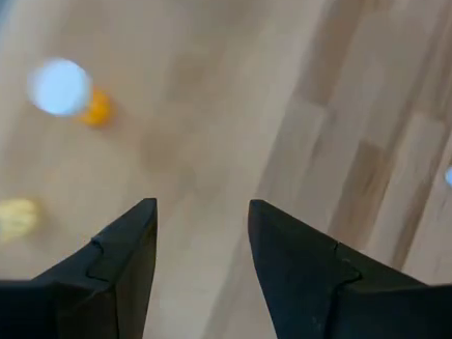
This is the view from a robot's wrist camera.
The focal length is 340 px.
1. Report the depth value at the white cap at (59, 83). A rough figure will do.
approx. 0.16 m
2. Is the white cap at (59, 83) on the gripper's line, within 0.04 m? True or false?
false
